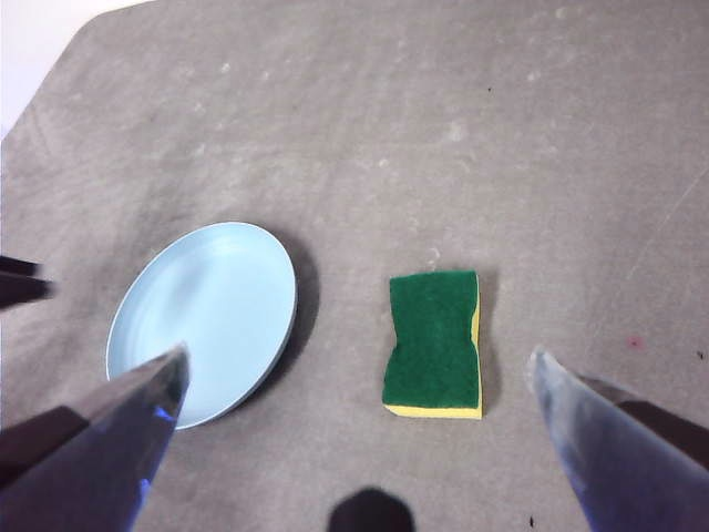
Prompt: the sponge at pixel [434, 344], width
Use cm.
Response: 6.0cm

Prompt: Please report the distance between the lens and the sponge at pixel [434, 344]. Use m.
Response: 0.347m

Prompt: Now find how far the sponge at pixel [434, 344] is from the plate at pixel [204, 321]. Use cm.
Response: 23.1cm

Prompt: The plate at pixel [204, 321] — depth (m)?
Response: 0.466m

